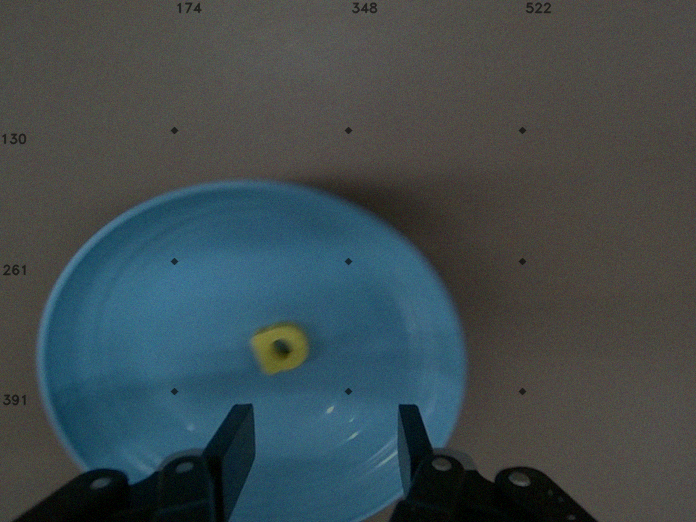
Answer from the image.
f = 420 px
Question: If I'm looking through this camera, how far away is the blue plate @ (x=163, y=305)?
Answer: 203 mm

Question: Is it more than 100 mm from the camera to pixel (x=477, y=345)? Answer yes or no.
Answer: Yes

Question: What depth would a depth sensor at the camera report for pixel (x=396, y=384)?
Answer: 221 mm

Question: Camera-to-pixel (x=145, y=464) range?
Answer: 221 mm

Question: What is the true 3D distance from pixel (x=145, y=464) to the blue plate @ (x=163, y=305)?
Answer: 90 mm

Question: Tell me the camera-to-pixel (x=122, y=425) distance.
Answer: 215 mm

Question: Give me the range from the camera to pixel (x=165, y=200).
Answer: 171 mm

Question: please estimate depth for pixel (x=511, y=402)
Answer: 245 mm

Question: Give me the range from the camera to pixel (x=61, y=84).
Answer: 176 mm

